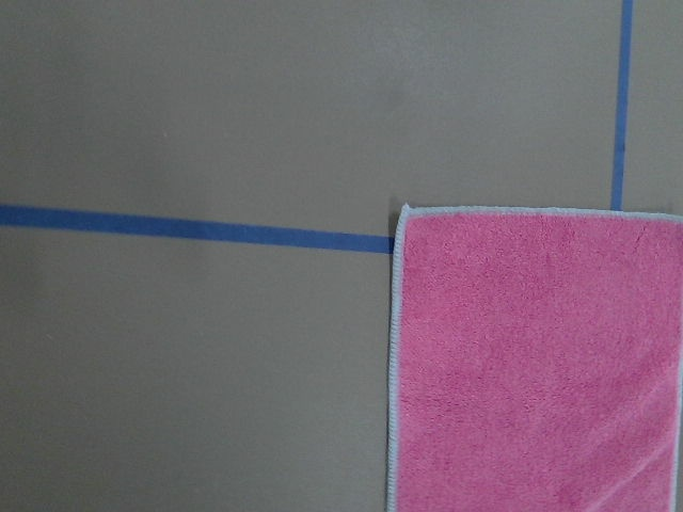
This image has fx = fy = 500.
| sensor-to-surface at x=306, y=267 distance (centimetres) | 27 |
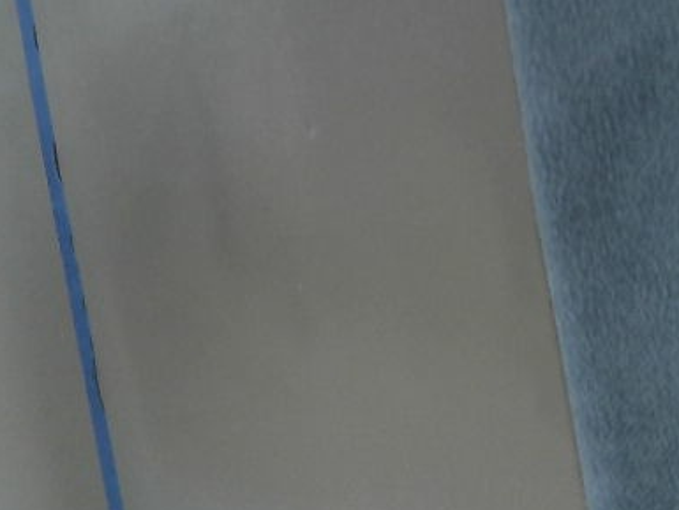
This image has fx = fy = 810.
| sensor-to-surface at x=404, y=376 distance (centimetres) | 28 |
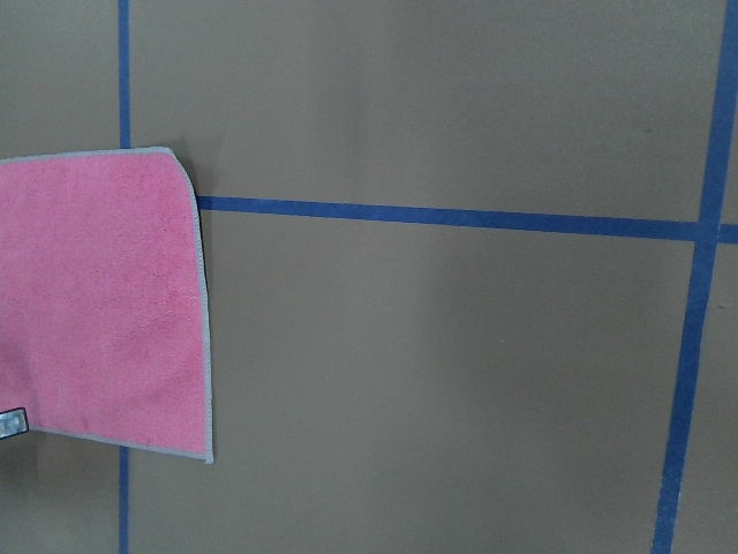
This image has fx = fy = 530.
| sensor-to-surface at x=361, y=292 distance (centimetres) | 36 |
